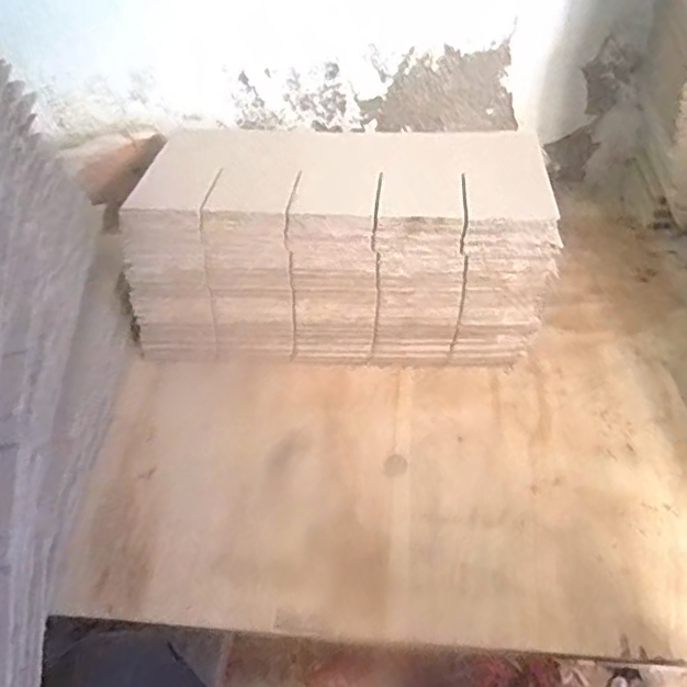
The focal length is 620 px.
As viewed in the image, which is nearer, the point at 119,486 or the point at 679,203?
the point at 119,486

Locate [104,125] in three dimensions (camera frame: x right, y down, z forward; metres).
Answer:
(-0.402, -0.367, 1.054)

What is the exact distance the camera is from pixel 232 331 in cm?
74.7

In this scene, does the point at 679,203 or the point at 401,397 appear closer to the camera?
the point at 401,397

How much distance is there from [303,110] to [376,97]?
12.2 cm

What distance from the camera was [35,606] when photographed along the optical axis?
0.502 m

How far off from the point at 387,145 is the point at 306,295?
220 mm

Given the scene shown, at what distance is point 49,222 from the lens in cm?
69.5

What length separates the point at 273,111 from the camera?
1.021m

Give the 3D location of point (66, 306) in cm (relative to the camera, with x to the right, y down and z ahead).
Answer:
(-29.7, -3.9, 67.1)

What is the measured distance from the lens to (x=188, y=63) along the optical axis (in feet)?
3.206

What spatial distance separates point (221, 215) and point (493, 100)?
533 millimetres

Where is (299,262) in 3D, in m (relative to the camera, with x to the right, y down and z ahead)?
(-0.049, -0.089, 0.686)

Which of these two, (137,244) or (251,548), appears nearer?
(251,548)

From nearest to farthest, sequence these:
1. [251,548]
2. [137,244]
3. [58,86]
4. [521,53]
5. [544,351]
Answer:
[251,548]
[137,244]
[544,351]
[521,53]
[58,86]

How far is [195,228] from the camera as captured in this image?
0.684 m

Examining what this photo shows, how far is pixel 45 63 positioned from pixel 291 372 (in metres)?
0.674

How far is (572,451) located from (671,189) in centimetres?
40.7

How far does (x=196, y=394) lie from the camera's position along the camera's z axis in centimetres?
76.2

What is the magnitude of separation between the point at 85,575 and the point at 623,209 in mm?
919

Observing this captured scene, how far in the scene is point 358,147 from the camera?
2.507ft

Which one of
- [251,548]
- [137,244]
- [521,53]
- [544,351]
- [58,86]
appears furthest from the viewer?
[58,86]

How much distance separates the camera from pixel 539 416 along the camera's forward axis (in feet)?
2.369
